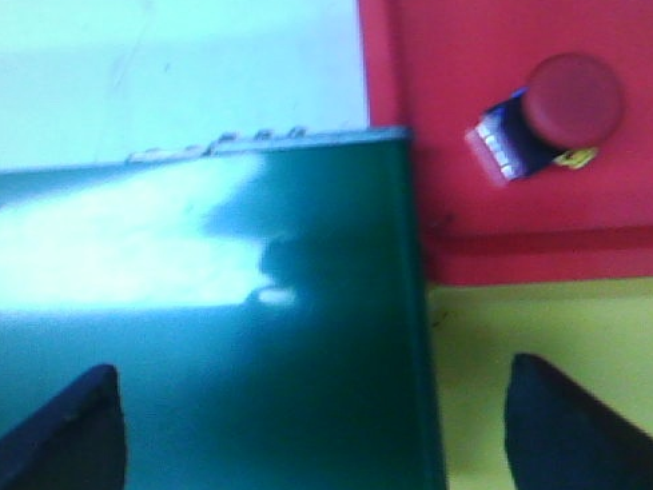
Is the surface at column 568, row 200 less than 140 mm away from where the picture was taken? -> no
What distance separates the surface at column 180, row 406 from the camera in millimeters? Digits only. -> 253
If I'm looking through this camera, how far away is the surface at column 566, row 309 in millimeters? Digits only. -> 327
